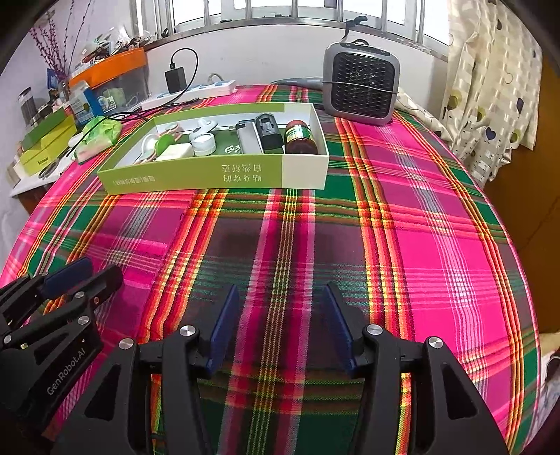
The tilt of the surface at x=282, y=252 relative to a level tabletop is 0 deg.
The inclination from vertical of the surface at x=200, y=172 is 2 deg.
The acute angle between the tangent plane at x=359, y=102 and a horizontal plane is 82 deg.
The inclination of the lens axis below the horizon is 50 deg.
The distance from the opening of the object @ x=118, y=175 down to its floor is 3.2 cm.
